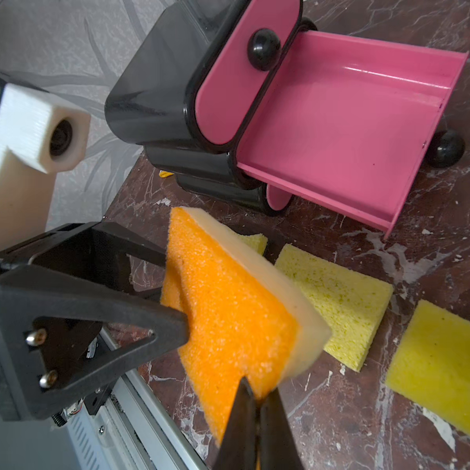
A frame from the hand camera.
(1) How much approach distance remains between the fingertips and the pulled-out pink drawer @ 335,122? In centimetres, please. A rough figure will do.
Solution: 25 cm more.
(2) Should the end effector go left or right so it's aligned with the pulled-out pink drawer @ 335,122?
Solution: I'm going with right.
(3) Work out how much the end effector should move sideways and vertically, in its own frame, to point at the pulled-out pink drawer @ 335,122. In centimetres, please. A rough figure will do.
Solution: You'd move 9 cm right and 6 cm up.
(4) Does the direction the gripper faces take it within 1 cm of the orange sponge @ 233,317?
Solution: Nope
